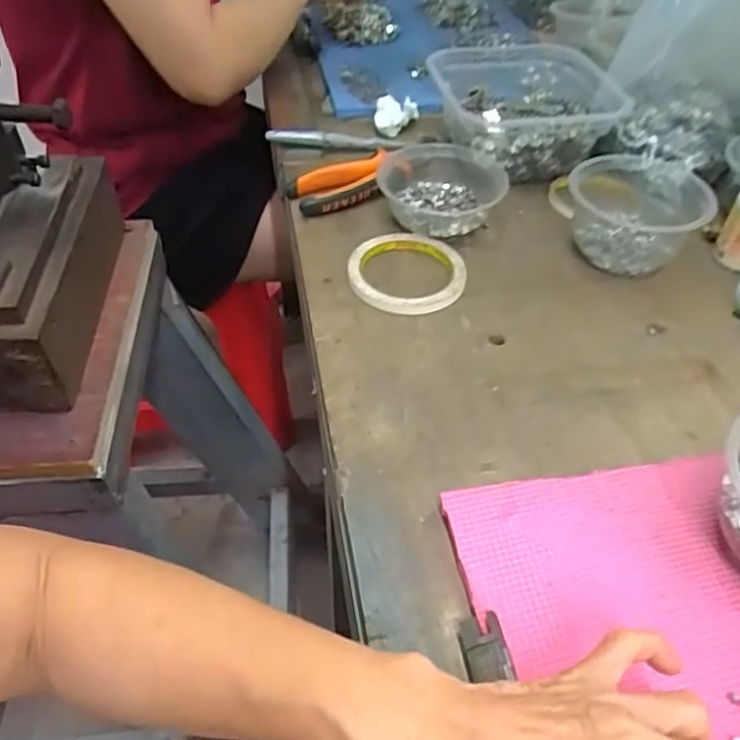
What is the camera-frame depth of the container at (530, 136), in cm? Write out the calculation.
Edge pixels: (442, 107), (633, 107)
Real size across the view: about 20.0 cm
Apparent size = 633 - 442 = 191 px
Focal length: about 650 px
Distance = focal length * real size / apparent size = 650 * 20.0 / 191 = 68.1 cm
